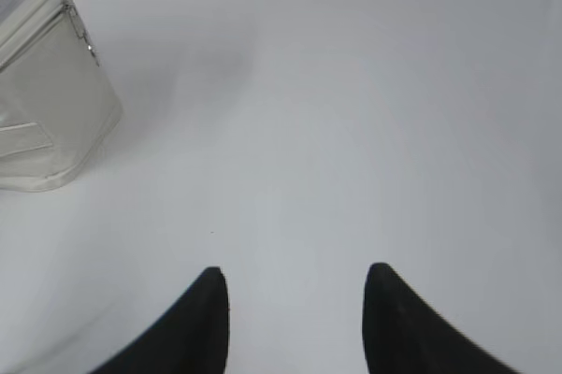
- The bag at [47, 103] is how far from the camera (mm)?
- The bag at [47, 103] sits about 395 mm away.
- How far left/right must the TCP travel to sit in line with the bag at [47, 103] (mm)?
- About 207 mm to the left, I think.
